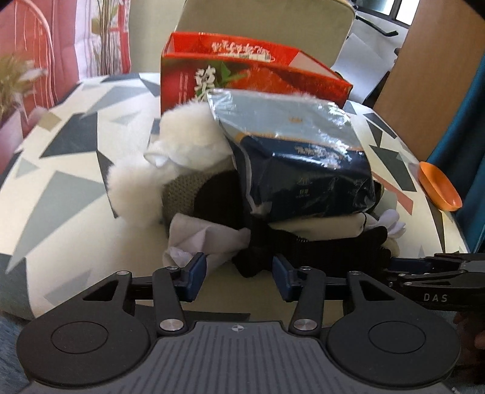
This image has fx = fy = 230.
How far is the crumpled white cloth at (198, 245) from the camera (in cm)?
19.7
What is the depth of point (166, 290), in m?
0.079
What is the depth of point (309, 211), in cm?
18.7
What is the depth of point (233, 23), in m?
0.403
